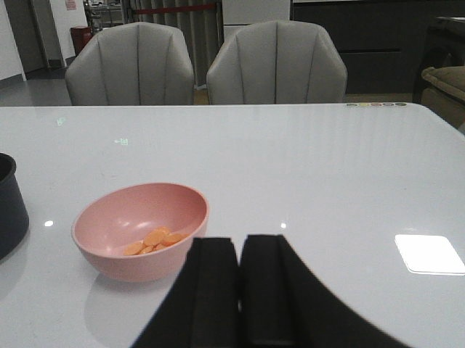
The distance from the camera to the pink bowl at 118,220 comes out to 40.9 centimetres.
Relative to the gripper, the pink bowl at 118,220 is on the left.
